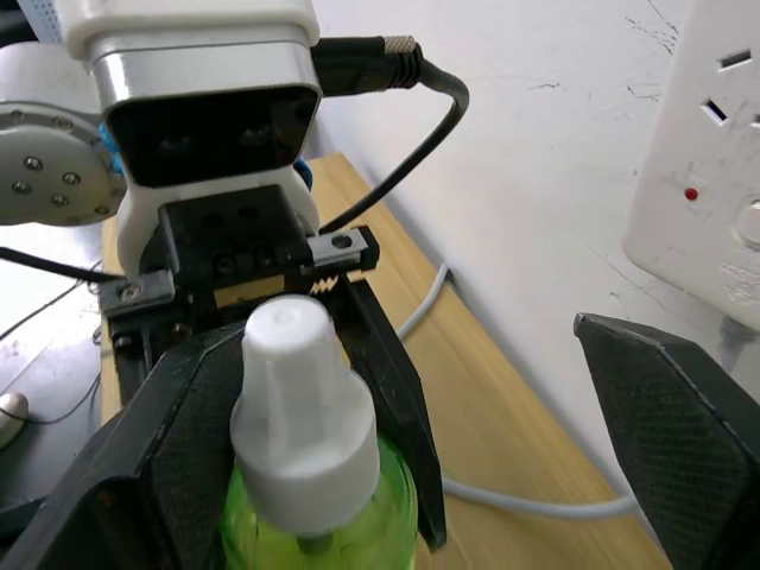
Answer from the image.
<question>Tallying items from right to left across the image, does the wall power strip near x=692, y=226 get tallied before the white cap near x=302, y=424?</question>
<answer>yes</answer>
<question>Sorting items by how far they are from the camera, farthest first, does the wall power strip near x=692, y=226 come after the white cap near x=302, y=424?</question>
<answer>no</answer>
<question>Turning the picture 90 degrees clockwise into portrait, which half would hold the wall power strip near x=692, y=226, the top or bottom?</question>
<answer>bottom</answer>
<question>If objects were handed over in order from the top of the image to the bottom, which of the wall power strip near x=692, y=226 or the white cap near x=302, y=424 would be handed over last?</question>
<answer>the white cap</answer>
